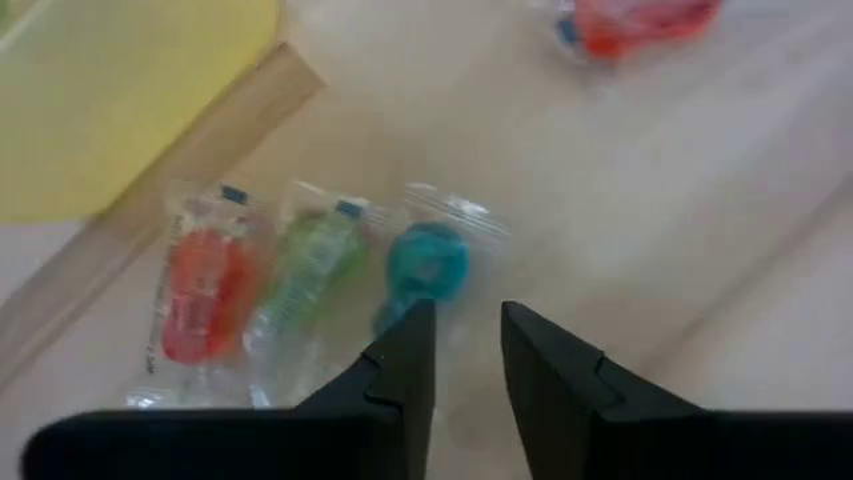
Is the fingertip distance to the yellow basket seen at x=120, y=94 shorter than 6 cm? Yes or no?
No.

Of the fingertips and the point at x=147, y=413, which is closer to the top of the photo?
The fingertips are closer to the top edge than the point at x=147, y=413.

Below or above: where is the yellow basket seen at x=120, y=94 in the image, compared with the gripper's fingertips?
In the image, the yellow basket seen at x=120, y=94 is above the gripper's fingertips.

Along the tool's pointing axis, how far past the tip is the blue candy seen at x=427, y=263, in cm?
Around 3.2 cm to go.

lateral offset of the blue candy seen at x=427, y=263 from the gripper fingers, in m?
0.011 m left, more or less.

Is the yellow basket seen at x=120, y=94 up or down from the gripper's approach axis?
Go up.

